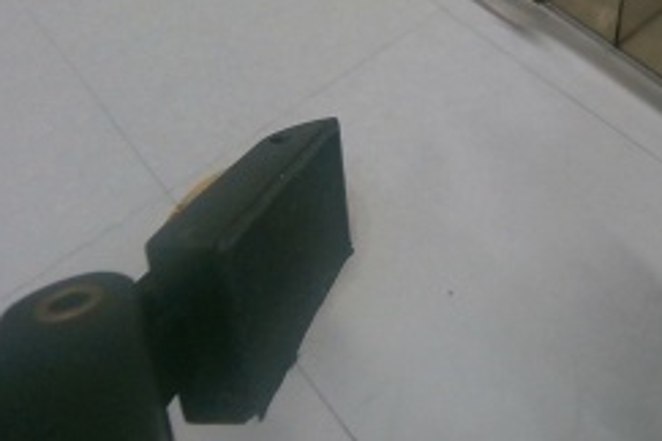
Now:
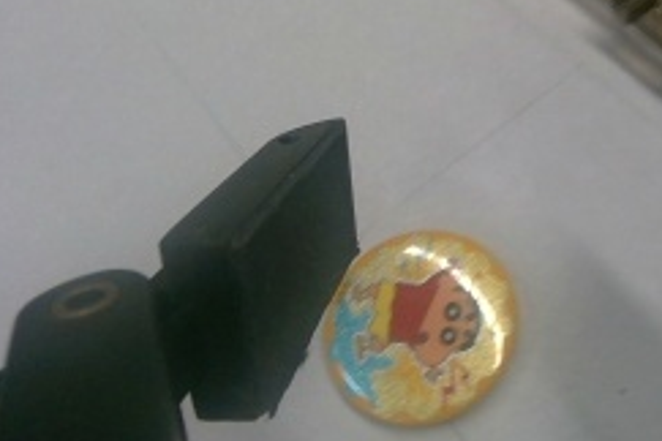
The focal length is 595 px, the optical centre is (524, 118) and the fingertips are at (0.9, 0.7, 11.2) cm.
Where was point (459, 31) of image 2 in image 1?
out of view
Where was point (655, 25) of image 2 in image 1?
out of view
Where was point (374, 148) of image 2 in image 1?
[232, 92]
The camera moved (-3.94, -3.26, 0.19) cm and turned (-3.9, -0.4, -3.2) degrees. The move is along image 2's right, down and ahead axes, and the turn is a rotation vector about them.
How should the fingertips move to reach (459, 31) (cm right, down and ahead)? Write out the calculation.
In image 1: out of view, so can't triangulate
Depth ≈ 19.0 cm
Right of the camera = (x − centre x) × depth ÷ focal length = (459 − 524) × 19.0 ÷ 595 = -2.1 cm
Down from the camera = (y − centre y) × depth ÷ focal length = (31 − 118) × 19.0 ÷ 595 = -2.8 cm
From the fingertips = (right, down, depth) − fingertips = (-2.1, -2.8, 19.0) − (0.9, 0.7, 11.2) = (-3.0, -3.5, 7.8) cm
Between the fingers? no
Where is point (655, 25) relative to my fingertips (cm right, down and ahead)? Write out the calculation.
In image 1: out of view, so can't triangulate
Depth ≈ 17.5 cm
Right of the camera = (x − centre x) × depth ÷ focal length = (655 − 524) × 17.5 ÷ 595 = 3.9 cm
Down from the camera = (y − centre y) × depth ÷ focal length = (25 − 118) × 17.5 ÷ 595 = -2.7 cm
From the fingertips = (right, down, depth) − fingertips = (3.9, -2.7, 17.5) − (0.9, 0.7, 11.2) = (3.0, -3.4, 6.3) cm
Between the fingers? no
